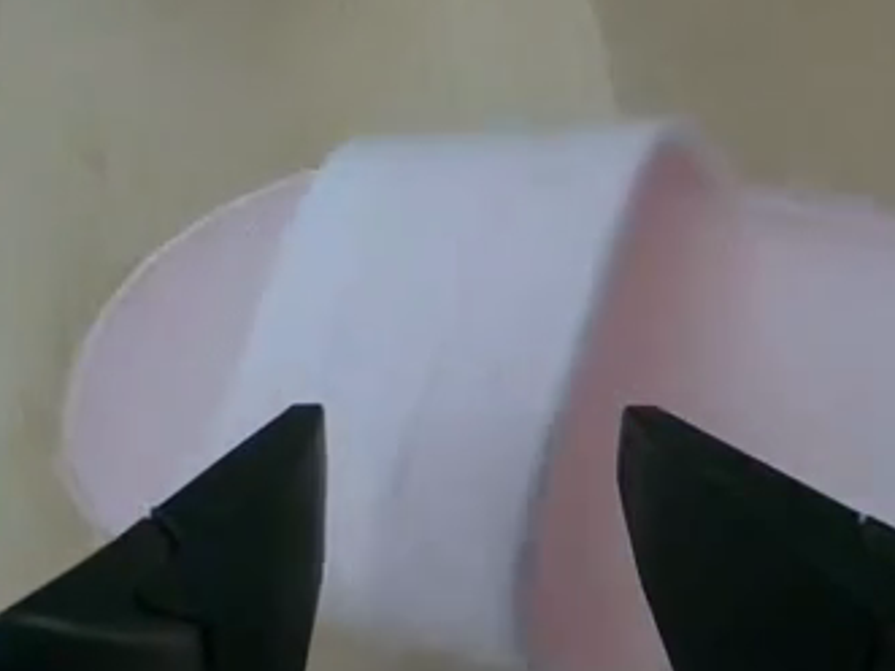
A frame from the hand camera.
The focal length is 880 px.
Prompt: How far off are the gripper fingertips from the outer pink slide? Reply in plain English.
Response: It measures 79 mm.

